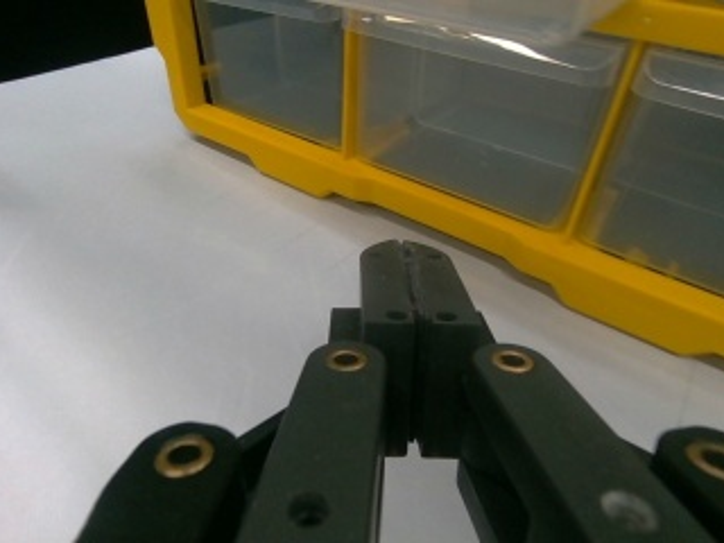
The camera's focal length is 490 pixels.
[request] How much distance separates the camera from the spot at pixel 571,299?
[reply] About 0.213m.
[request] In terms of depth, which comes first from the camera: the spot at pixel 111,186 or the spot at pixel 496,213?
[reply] That's the spot at pixel 496,213.
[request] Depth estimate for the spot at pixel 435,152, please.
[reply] Its depth is about 0.232m.
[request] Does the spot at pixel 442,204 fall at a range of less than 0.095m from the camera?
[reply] No
